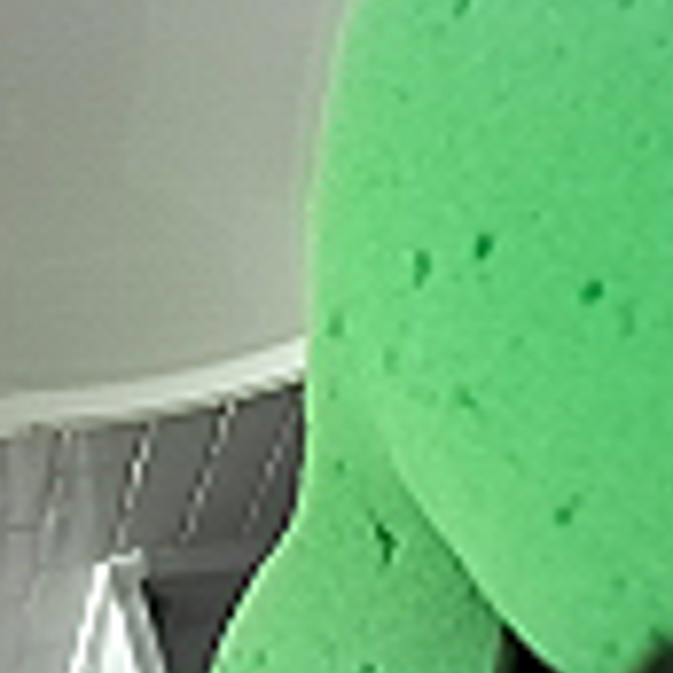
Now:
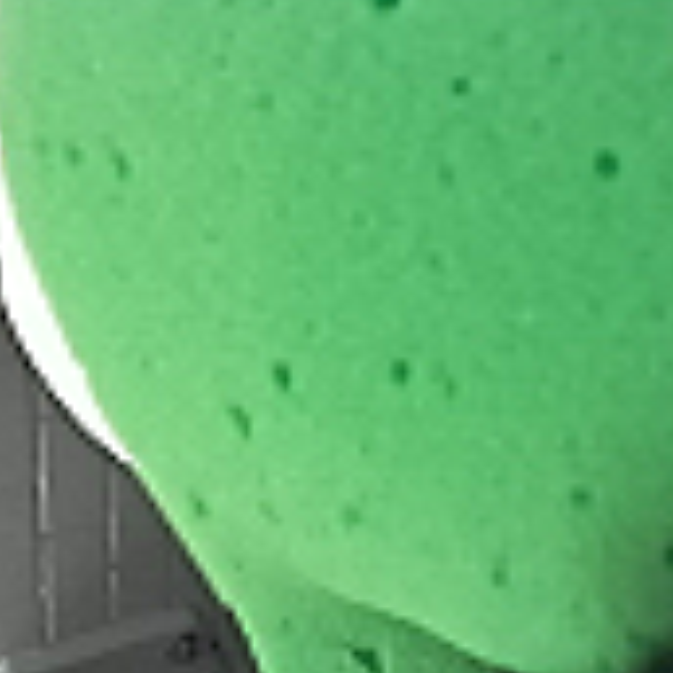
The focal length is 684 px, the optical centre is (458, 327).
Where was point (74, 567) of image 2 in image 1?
[226, 488]
